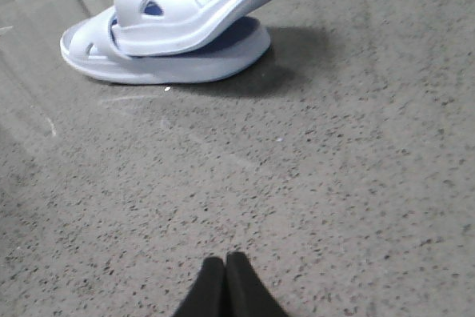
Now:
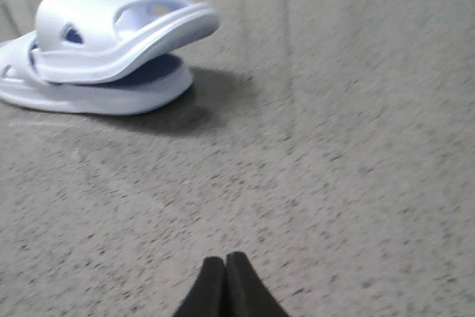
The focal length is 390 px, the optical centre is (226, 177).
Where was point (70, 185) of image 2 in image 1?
[164, 150]
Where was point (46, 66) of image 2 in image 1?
[128, 40]
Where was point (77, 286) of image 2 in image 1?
[186, 241]
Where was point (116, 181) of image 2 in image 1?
[208, 143]
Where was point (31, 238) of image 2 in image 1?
[137, 200]
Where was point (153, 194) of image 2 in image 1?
[246, 153]
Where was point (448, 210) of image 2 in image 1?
out of view
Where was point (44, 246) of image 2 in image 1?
[149, 207]
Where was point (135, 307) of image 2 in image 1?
hidden
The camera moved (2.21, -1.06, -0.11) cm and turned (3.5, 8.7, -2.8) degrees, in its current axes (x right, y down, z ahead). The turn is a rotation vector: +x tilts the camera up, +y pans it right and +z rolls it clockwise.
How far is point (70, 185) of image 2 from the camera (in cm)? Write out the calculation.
Match in image 1: (164, 150)
Lens distortion: small
Without the rotation = (164, 150) rotated by (-3.5, -8.7, 2.8) degrees = (102, 169)
Shift in x = 102 - 70 = 32 px
Pixels from centre = 102 - 226 = -124 px
Depth = (focal length * move right - pixels from centre * move ahead) / shift = (390 * 2.21 - (-124) * (-0.11)) / 32 = (861.9 - 13.64) / 32 = 848.26 / 32 = 26.5 cm
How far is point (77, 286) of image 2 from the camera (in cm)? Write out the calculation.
Match in image 1: (186, 241)
Lens distortion: small
Without the rotation = (186, 241) rotated by (-3.5, -8.7, 2.8) degrees = (120, 264)
Shift in x = 120 - 77 = 43 px
Pixels from centre = 120 - 226 = -106 px
Depth = (focal length * move right - pixels from centre * move ahead) / shift = (390 * 2.21 - (-106) * (-0.11)) / 43 = (861.9 - 11.66) / 43 = 850.24 / 43 = 19.8 cm
